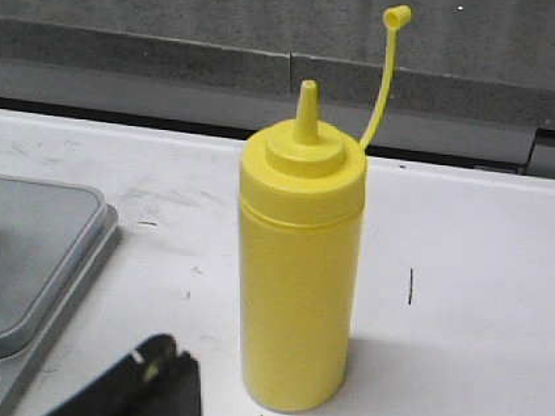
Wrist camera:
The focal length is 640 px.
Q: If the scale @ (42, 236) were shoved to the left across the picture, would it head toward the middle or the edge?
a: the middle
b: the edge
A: b
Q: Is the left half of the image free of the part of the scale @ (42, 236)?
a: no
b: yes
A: a
